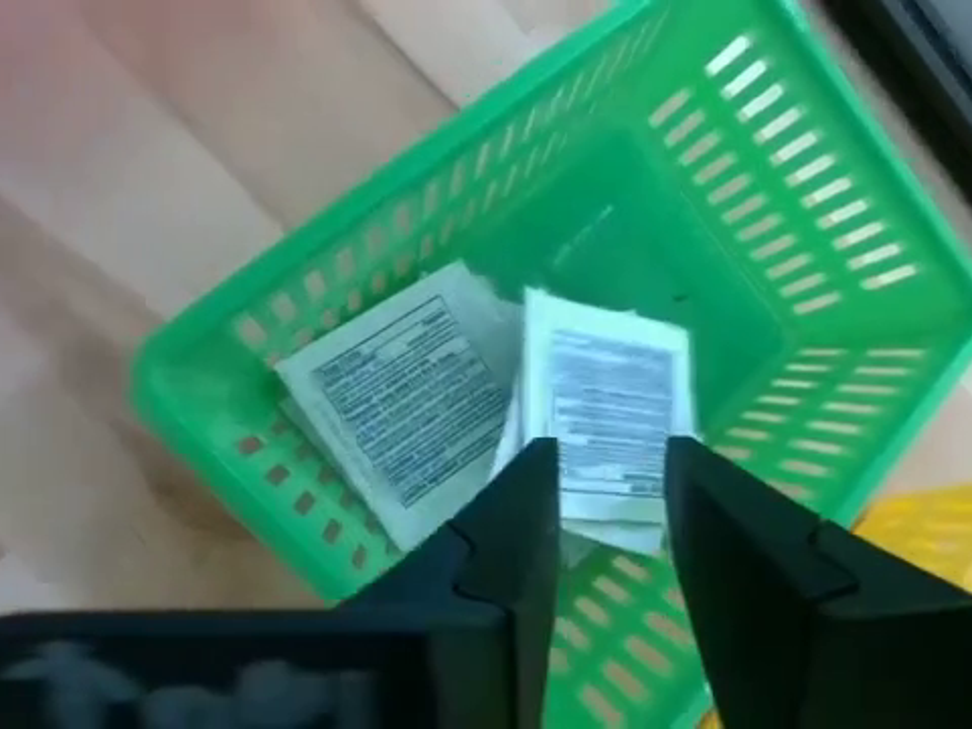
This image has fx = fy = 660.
what correction lines the end effector up with the green bin at (669, 181)? horizontal and vertical
Answer: 20 mm to the right, 38 mm up
Moving forward 61 mm along where it's aimed, does the hand stay short of the green bin at (669, 181)? (yes/no)
Answer: Yes
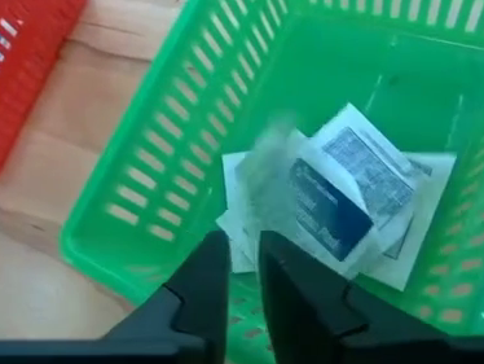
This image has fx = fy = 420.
what correction lines the end effector up with the green bin at (444, 36)? horizontal and vertical
Answer: 80 mm to the right, 52 mm up
Moving forward 200 mm along where it's aimed, does the hand stay short of the green bin at (444, 36)? (yes/no)
Answer: No
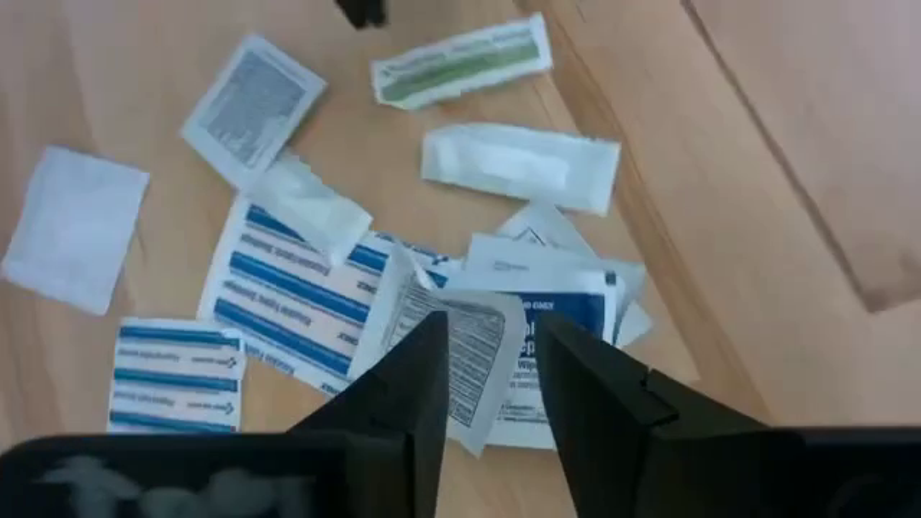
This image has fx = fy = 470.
what correction lines the end effector up with the printed white packet at (264, 92)? horizontal and vertical
Answer: 83 mm to the left, 52 mm up
Moving forward 200 mm along where it's aimed, does the hand stay short of the printed white packet at (264, 92)? (yes/no)
Answer: No
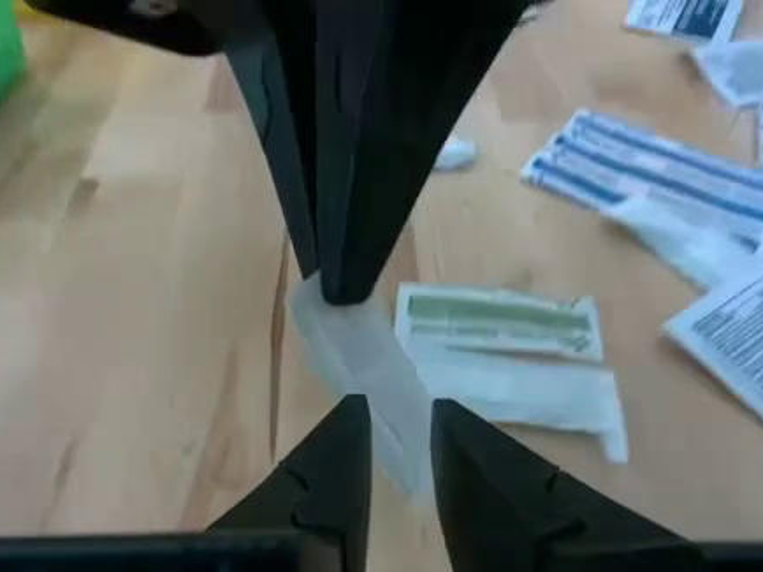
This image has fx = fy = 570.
what correction lines the end effector up with the thin white packet at (700, 252)? horizontal and vertical
Answer: 103 mm to the right, 14 mm up
Moving forward 50 mm along where it's aimed, does the hand stay short of the thin white packet at (700, 252)? (yes/no)
Answer: Yes
